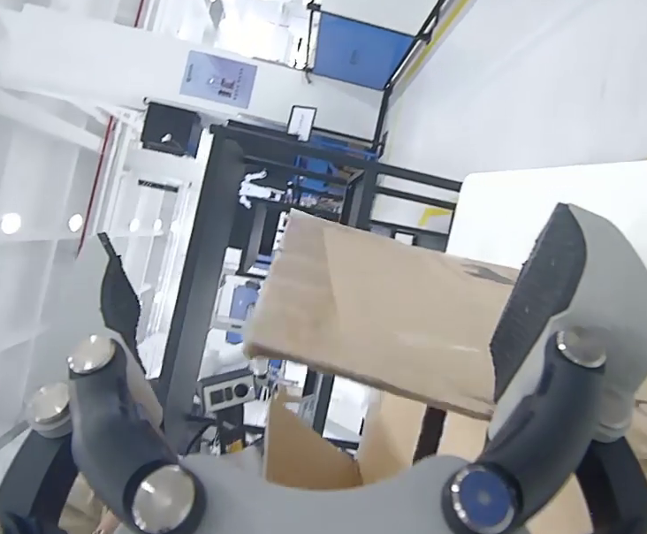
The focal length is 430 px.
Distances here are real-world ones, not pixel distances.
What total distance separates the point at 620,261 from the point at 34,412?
0.368 feet

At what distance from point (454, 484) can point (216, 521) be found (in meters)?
0.03

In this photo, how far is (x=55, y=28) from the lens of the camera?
2.85 meters

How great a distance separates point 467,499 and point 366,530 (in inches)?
0.54

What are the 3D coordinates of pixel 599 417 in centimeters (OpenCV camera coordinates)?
(5.0, 2.8, 8.0)

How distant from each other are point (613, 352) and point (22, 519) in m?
0.10

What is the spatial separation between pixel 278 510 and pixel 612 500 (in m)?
0.06

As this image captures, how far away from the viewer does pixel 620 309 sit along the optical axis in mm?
78

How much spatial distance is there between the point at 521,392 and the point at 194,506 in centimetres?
5.4

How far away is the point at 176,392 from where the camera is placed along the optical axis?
2.924 ft

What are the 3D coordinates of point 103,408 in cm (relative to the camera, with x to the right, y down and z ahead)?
(-3.6, 2.3, 7.6)

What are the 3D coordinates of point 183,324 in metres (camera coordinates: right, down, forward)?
(-0.259, 0.106, 0.828)

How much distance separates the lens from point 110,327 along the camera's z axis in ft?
0.30

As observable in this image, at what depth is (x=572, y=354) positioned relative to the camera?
0.07 meters

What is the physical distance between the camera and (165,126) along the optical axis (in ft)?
9.80

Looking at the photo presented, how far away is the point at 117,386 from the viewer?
79 mm

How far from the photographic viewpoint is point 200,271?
876mm

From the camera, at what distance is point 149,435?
0.07m
